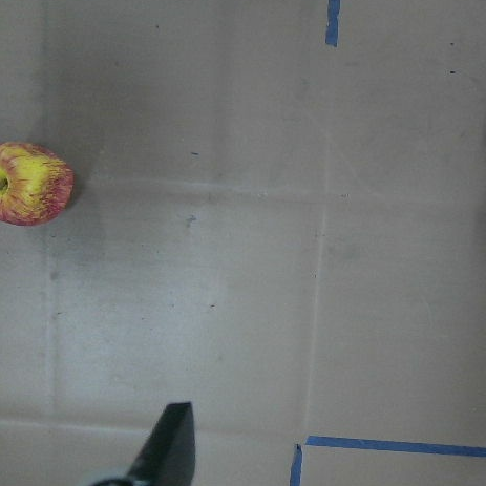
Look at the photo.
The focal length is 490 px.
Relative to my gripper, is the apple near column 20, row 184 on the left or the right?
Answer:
left
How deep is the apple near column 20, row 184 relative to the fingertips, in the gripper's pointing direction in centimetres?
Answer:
approx. 21.6 centimeters
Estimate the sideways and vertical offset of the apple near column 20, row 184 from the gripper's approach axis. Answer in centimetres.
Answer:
left: 22.9 centimeters, then up: 7.6 centimeters
